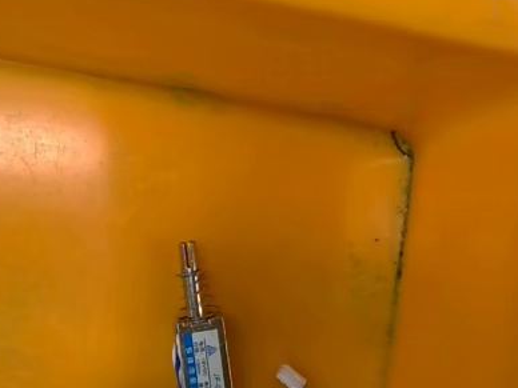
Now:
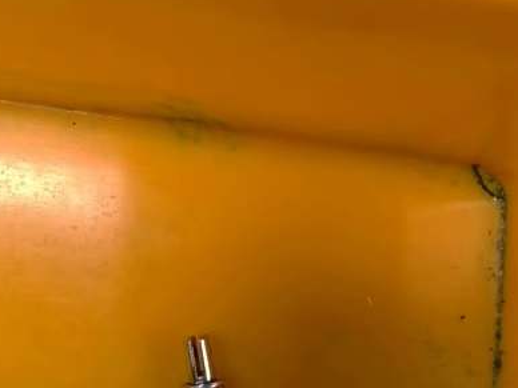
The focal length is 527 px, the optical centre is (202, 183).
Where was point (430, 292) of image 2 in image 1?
[354, 221]
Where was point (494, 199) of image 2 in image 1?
[405, 156]
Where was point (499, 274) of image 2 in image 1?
[405, 210]
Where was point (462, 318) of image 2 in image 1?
[376, 240]
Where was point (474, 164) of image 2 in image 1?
[392, 130]
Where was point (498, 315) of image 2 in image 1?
[402, 239]
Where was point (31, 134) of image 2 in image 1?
[70, 94]
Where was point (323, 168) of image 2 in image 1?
[283, 129]
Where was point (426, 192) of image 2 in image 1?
[356, 150]
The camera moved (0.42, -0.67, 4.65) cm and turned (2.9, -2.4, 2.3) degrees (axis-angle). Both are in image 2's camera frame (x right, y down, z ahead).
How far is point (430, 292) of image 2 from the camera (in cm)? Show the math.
Match in image 1: (354, 221)
Lens distortion: small
With the camera's turn undone = (354, 221) rotated by (-2.9, 2.4, -2.3) degrees = (381, 242)
Shift in y = 242 - 292 = -50 px
Pixels from centre = 242 - 183 = 59 px
Depth = (focal length * move down - pixels from centre * move ahead) / shift = (527 * (-0.67) - 59 * 4.65) / (-50) = (-353.09 - 274.35) / (-50) = -627.44 / (-50) = 12.5 cm
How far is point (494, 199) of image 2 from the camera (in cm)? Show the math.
Match in image 1: (405, 156)
Lens distortion: small
With the camera's turn undone = (405, 156) rotated by (-2.9, 2.4, -2.3) degrees = (430, 174)
Shift in x = 430 - 494 = -64 px
Pixels from centre = 430 - 202 = 228 px
Depth = (focal length * move right - pixels from centre * move ahead) / shift = (527 * 0.42 - 228 * 4.65) / (-64) = (221.34 - 1060.2) / (-64) = -838.86 / (-64) = 13.1 cm
